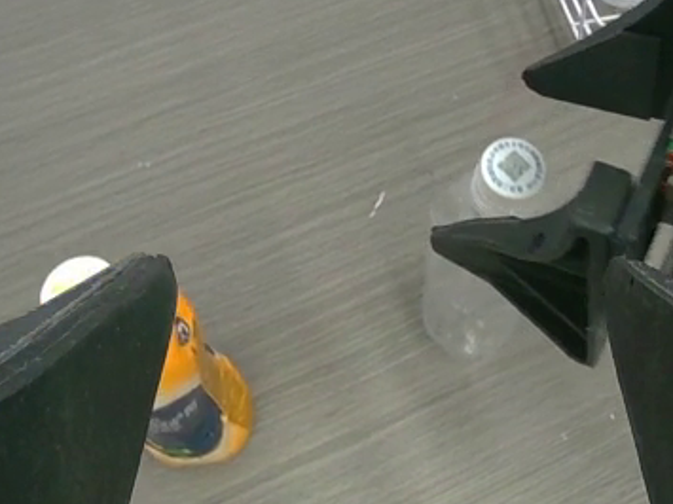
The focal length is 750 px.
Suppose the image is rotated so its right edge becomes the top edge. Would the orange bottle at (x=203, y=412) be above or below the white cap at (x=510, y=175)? below
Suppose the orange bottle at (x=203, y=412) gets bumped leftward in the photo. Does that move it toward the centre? no
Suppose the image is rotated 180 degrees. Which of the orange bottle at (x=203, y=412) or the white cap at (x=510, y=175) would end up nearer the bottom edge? the white cap
